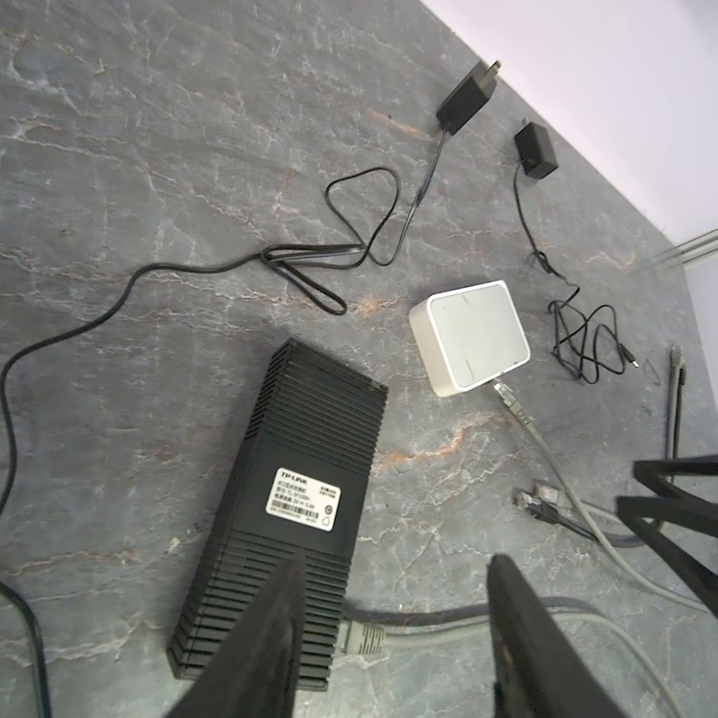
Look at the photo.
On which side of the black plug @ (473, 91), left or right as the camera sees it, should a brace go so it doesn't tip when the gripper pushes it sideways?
Right.
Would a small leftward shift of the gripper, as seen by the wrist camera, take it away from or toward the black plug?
Away from.
